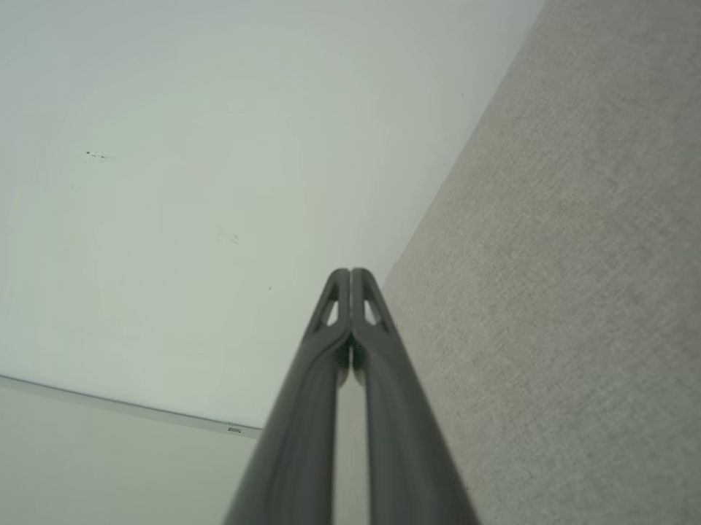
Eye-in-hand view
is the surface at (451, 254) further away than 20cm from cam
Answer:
Yes
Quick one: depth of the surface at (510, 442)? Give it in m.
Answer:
About 0.200m
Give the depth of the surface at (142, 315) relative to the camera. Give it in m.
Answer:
About 0.805m
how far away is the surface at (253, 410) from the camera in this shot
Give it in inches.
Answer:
About 41.5in
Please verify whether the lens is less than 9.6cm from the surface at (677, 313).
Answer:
No
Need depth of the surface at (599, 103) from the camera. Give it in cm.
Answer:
About 20.5cm
